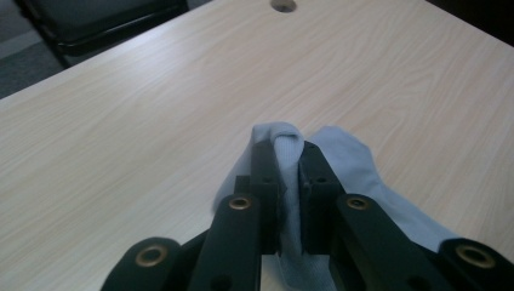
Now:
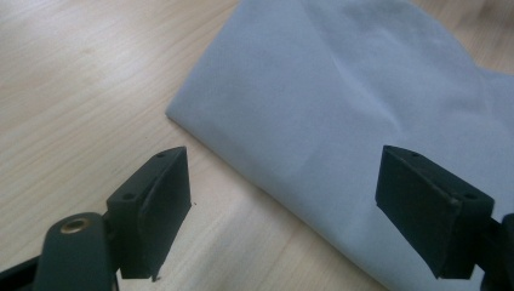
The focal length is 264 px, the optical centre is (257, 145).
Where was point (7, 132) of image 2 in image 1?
[141, 195]
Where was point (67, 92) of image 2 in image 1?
[172, 167]
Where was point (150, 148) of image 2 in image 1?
hidden
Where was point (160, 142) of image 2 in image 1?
hidden
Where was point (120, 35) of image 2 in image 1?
[203, 119]
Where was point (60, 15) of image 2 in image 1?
[160, 96]
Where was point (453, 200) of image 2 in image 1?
on the gripper
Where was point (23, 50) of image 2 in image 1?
[140, 128]
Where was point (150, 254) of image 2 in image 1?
on the gripper
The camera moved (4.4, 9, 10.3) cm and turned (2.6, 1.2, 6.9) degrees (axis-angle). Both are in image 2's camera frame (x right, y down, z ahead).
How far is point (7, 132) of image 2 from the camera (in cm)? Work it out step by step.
Same point in image 1: (141, 195)
Lens distortion: small
Without the rotation = (141, 195) rotated by (-2.6, -1.2, -6.9) degrees = (141, 222)
Shift in x = 141 - 7 = 134 px
Pixels from centre = 141 - 257 = -116 px
Depth = (focal length * move right - pixels from centre * move ahead) / shift = (264 * 4.4 - (-116) * 10.3) / 134 = (1161.6 - (-1194.8)) / 134 = 2356.4 / 134 = 17.6 cm
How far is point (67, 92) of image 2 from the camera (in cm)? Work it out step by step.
Same point in image 1: (172, 167)
Lens distortion: small
Without the rotation = (172, 167) rotated by (-2.6, -1.2, -6.9) degrees = (169, 190)
Shift in x = 169 - 67 = 102 px
Pixels from centre = 169 - 257 = -88 px
Depth = (focal length * move right - pixels from centre * move ahead) / shift = (264 * 4.4 - (-88) * 10.3) / 102 = (1161.6 - (-906.4)) / 102 = 2068 / 102 = 20.3 cm
